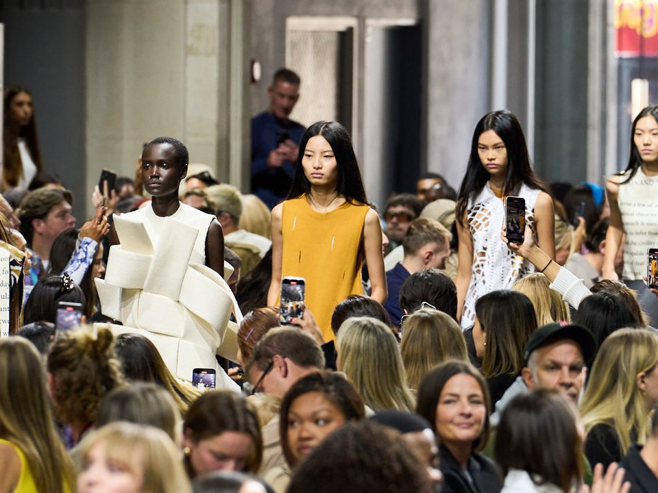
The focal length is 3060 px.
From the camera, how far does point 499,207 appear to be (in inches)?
698

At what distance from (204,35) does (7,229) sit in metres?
13.2

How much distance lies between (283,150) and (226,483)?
21.4m

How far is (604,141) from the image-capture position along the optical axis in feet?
174

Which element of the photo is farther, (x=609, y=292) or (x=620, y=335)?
(x=609, y=292)

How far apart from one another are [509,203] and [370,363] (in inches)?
147

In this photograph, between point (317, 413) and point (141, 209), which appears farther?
point (141, 209)

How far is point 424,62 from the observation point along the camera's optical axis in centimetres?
4400

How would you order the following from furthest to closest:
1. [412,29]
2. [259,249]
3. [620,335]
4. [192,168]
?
[412,29] > [192,168] > [259,249] > [620,335]

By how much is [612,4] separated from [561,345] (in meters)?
37.3

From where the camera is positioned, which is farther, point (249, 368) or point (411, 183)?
point (411, 183)

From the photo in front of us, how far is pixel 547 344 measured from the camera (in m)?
12.8

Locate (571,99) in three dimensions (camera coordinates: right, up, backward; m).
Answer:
(3.31, 2.00, -41.72)

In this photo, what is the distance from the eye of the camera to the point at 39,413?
10.7 meters

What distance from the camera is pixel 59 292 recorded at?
15561mm

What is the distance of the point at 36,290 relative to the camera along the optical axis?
15.8 metres

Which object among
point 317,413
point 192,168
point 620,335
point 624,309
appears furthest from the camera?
point 192,168

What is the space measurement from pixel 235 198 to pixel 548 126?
1976cm

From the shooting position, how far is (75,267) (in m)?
17.9

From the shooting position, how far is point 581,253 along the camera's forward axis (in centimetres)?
2522

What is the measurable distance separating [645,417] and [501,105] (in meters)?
32.2

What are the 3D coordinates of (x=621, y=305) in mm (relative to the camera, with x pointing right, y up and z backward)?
(1437, -288, -15056)

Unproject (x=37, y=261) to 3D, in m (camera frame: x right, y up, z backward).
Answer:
(-1.96, -0.10, -20.62)
